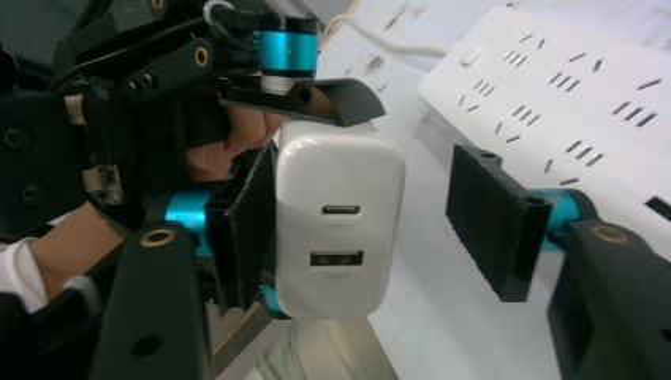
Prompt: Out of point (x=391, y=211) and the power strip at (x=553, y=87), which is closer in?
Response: That's point (x=391, y=211).

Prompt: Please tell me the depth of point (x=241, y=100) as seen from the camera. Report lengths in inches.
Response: 3.5 inches or so.

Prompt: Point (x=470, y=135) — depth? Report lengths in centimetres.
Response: Roughly 21.8 centimetres from the viewpoint.

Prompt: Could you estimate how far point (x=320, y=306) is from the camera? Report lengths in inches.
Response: It's roughly 3.3 inches from the lens.

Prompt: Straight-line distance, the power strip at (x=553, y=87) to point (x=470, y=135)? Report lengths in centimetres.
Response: Roughly 5.0 centimetres in a straight line.

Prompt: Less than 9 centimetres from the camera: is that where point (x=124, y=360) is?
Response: Yes.

